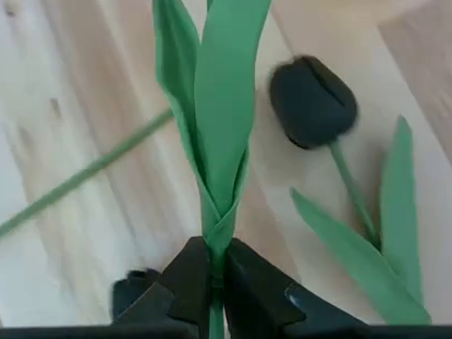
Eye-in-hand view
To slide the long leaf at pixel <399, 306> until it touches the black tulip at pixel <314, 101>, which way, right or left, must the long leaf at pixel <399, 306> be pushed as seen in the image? left
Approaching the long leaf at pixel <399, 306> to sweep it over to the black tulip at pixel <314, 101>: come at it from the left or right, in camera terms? right
